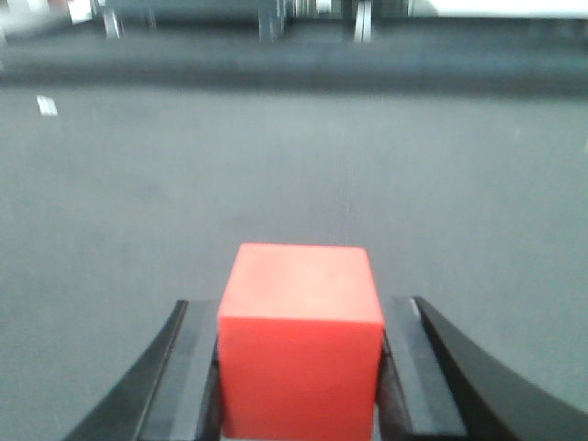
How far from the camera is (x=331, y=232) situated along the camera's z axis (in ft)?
1.615

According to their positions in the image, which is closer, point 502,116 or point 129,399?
point 129,399

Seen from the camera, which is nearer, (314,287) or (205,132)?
(314,287)

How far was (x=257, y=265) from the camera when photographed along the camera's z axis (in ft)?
0.361

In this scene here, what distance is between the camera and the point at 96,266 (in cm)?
44.9

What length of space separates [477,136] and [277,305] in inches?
26.63

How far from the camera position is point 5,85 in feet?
3.071

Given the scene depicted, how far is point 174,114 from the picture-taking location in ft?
2.623

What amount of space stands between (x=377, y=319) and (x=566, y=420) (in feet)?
0.118

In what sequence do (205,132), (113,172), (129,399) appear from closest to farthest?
(129,399) < (113,172) < (205,132)

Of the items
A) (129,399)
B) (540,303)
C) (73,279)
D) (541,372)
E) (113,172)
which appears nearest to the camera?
(129,399)

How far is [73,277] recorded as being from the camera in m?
0.435

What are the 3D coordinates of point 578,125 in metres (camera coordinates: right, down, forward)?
(0.448, -0.126, 0.720)

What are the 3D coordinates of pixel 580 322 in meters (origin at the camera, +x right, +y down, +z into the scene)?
(0.236, 0.096, 0.377)

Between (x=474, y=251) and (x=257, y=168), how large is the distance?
30.0 centimetres

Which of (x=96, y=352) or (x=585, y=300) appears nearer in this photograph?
(x=96, y=352)

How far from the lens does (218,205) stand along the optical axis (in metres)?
0.545

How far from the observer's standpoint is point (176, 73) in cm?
91.0

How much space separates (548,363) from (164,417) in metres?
0.352

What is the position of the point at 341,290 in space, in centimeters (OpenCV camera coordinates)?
(1.1, 1.9, 10.1)

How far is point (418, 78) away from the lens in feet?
2.764

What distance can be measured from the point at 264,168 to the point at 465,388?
55.7cm
